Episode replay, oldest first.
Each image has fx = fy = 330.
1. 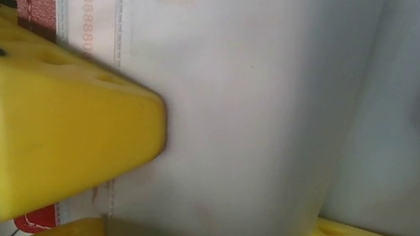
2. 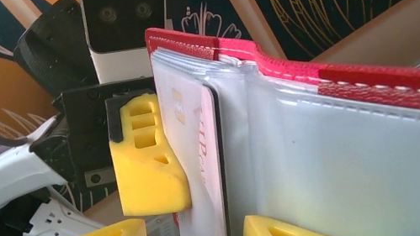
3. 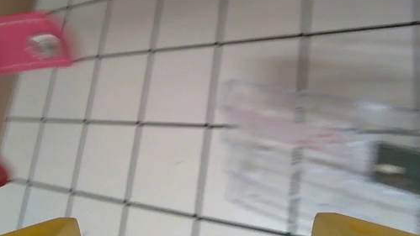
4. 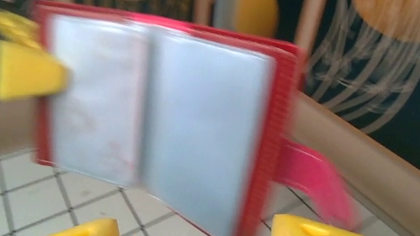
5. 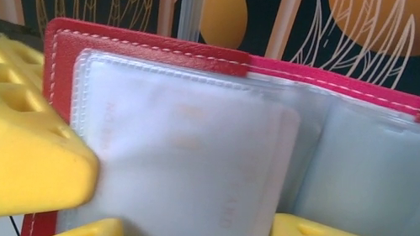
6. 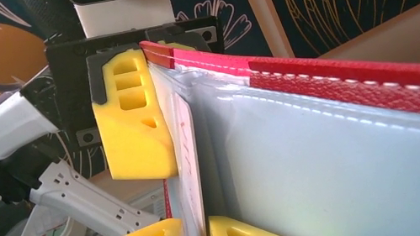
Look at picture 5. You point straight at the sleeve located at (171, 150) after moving one centimetre left and three centimetres up.
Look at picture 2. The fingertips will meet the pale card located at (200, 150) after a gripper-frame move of zero centimetres right, two centimetres up and two centimetres forward.
